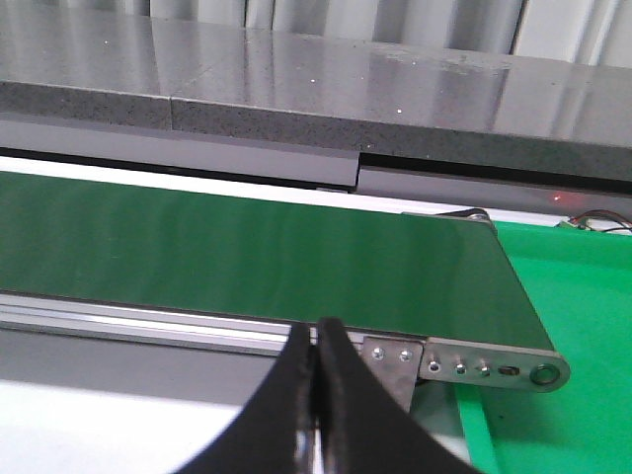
Input: Depth to the point at 161,257, please. In mm, please. A rough figure will do.
Output: 323
Input: Depth to the point at 413,260, please. In mm, please. A rough figure will do.
Output: 345
Input: Depth to the green bin seen at 563,297, please. In mm, please. A rough figure will do.
Output: 440
Input: Depth to the metal end bracket seen at 474,366, please. In mm, please. A rough figure will do.
Output: 273
Input: Depth to the point at 229,283, please. In mm, please. A rough figure will do.
Output: 304
